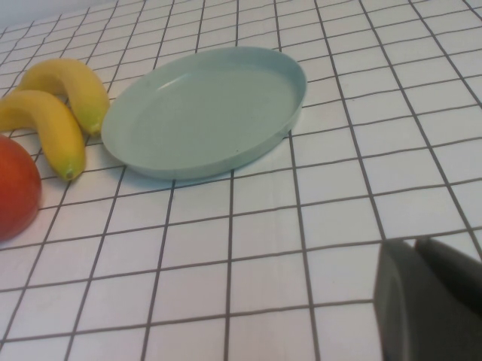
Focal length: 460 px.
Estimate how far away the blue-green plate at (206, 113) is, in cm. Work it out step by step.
Physical size ≈ 18.9 cm
Opposite edges: (104, 143), (306, 85)
Size in the image = sqrt((306 - 104)^2 + (143 - 85)^2) = 210 px
Depth = focal length * physical size / size in the image = 460 * 18.9 / 210 = 41.4 cm
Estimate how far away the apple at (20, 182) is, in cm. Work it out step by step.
Physical size ≈ 7.1 cm
Opposite edges: (20, 146), (20, 232)
Size in the image = 232 - 146 = 86 px
Depth = focal length * physical size / size in the image = 460 * 7.1 / 86 = 38.0 cm
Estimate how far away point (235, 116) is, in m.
0.422
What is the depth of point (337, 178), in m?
0.341
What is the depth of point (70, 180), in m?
0.410
